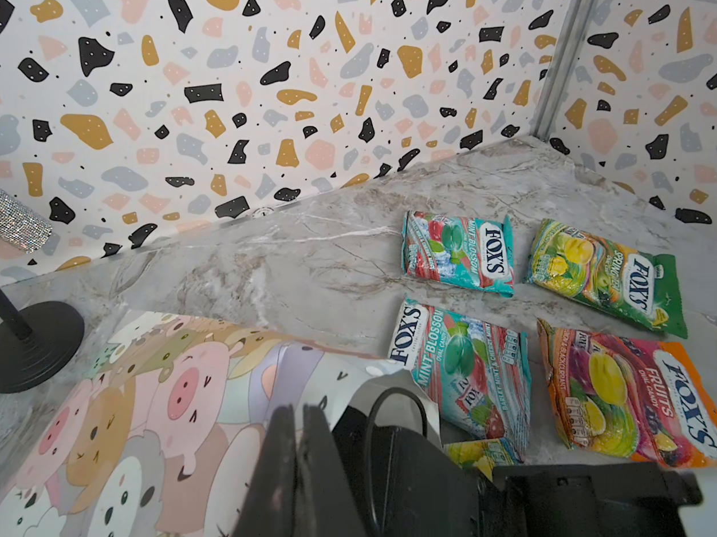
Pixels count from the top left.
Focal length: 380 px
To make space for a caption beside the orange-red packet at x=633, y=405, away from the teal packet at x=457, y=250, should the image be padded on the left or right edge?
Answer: right
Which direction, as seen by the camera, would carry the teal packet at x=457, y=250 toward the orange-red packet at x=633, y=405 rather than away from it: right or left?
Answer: right
